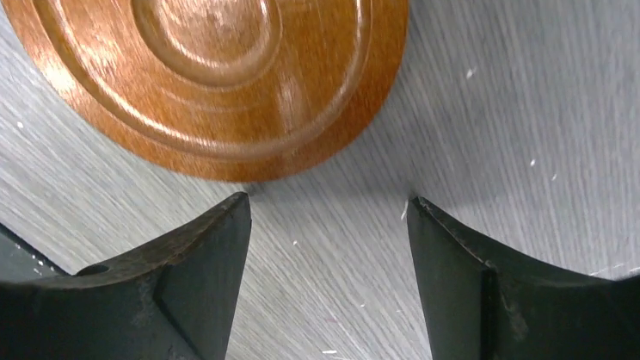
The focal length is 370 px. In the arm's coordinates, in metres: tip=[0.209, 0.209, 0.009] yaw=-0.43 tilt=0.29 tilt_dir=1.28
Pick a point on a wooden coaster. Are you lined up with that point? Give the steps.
Wooden coaster: pixel (219, 51)
Where the gripper would land: (328, 200)
Offset right in the image ≈ -0.033 m
Offset up in the image ≈ 0.062 m
Image right, in the arm's axes = (cos(yaw), sin(yaw)) = (cos(-0.43), sin(-0.43)) = (0.909, -0.417)
Image up, in the arm's axes = (-sin(yaw), cos(yaw)) = (0.417, 0.909)
Move = offset right * image right + offset up * image up = -0.033 * (0.909, -0.417) + 0.062 * (0.417, 0.909) = (-0.004, 0.070) m
New position = tip + move = (0.209, 0.209) + (-0.004, 0.070) = (0.205, 0.279) m
Distance to move = sqrt((-0.004)^2 + 0.070^2) = 0.070 m
Lined up (within 0.02 m)? 0.070 >= 0.02, so no
